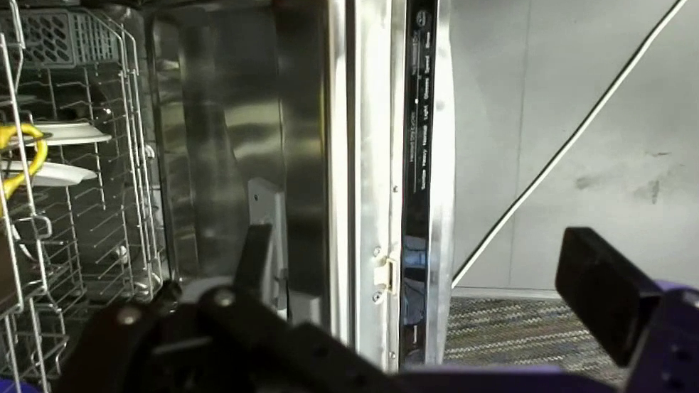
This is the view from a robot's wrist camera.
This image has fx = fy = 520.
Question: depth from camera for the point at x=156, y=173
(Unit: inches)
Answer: 36.0 inches

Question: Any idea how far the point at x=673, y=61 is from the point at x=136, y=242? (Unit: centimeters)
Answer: 113.6 centimeters

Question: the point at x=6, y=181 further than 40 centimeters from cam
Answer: yep

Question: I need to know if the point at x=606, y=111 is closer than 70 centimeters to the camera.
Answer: nope

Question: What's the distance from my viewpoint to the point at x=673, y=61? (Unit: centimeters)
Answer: 111.2 centimeters

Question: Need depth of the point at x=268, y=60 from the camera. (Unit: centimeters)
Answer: 57.8 centimeters

